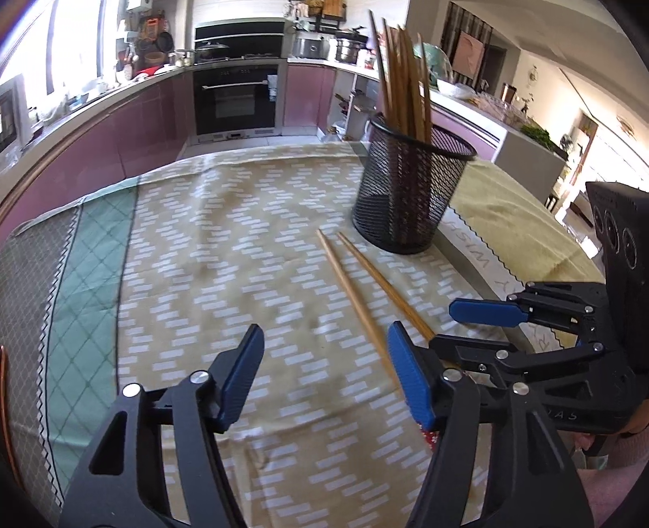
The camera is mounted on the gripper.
> I'd like the distance from the camera to the surface at (x=198, y=319).
(A) 12 inches
(B) 3 inches
(C) 6 inches
C
> From where this photo was taken, how far away is the surface at (x=157, y=176)?
(A) 5 inches
(B) 9 inches
B
> farther from camera: the surface at (x=449, y=113) or the surface at (x=505, y=423)?
(A) the surface at (x=505, y=423)
(B) the surface at (x=449, y=113)
B
> How far is the surface at (x=218, y=392) from me, looking through this camera?
(A) 6 inches
(B) 3 inches
(C) 12 inches
B
> In terms of distance from the camera, does the surface at (x=290, y=351) exceed the surface at (x=427, y=425)?
(A) Yes
(B) No
A
> What distance separates the surface at (x=290, y=351) from the surface at (x=449, y=113)?
(A) 37 inches
(B) 79 inches
A
> Now find how far the surface at (x=427, y=425) is from the surface at (x=218, y=392).
(A) 5 inches
(B) 3 inches
(C) 10 inches
B
